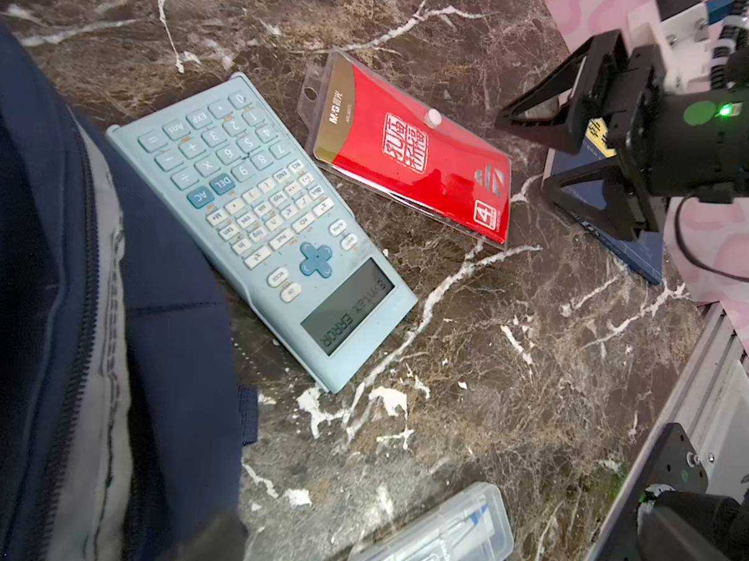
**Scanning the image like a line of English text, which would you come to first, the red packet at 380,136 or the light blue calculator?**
the light blue calculator

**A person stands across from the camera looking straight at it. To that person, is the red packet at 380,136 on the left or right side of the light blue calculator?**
left

